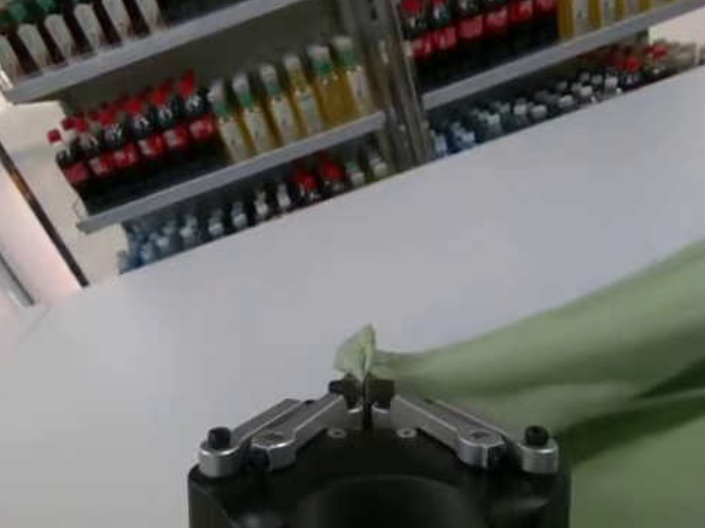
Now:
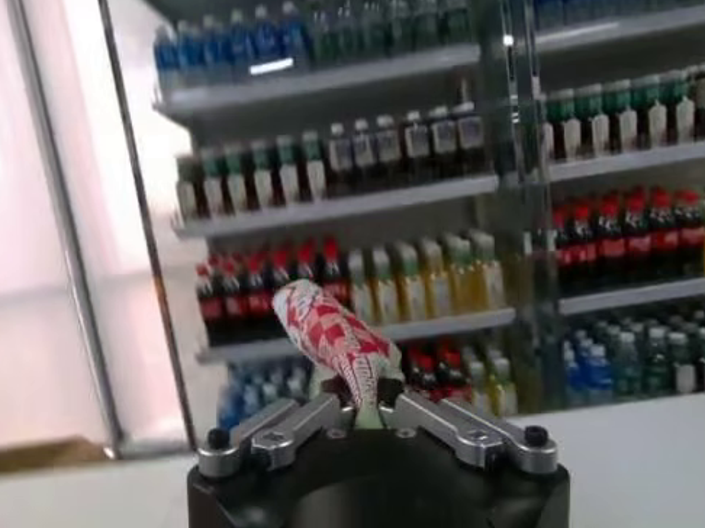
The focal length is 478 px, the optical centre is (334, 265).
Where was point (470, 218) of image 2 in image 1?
[335, 20]
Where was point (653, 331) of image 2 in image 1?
[517, 109]
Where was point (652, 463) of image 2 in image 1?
[437, 202]
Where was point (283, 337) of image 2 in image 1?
[164, 186]
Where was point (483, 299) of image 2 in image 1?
[352, 107]
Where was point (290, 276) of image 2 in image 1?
[150, 122]
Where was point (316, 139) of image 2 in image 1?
out of view
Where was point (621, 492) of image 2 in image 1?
[404, 230]
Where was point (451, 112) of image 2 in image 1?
out of view
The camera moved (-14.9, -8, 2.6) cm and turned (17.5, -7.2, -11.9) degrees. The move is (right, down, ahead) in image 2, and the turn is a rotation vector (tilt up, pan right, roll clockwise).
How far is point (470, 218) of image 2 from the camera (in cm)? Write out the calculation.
In image 1: (335, 20)
Lens distortion: small
Corrected for the turn = (335, 20) rotated by (-17.5, 7.2, 11.9) degrees = (424, 192)
Disparity in x = 424 − 470 = -46 px
Pixels from centre = 424 − 334 = 90 px
Depth = (focal length × move right − pixels from centre × move ahead) / disparity = (478 × (-14.9) − 90 × 2.6) / (-46) = (-7122.2 − 234) / (-46) = -7356.2 / (-46) = 159.9 cm
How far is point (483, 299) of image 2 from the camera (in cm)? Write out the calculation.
In image 1: (352, 107)
Lens distortion: small
Corrected for the turn = (352, 107) rotated by (-17.5, 7.2, 11.9) degrees = (427, 269)
Disparity in x = 427 − 483 = -56 px
Pixels from centre = 427 − 334 = 93 px
Depth = (focal length × move right − pixels from centre × move ahead) / disparity = (478 × (-14.9) − 93 × 2.6) / (-56) = (-7122.2 − 241.8) / (-56) = -7364 / (-56) = 131.5 cm
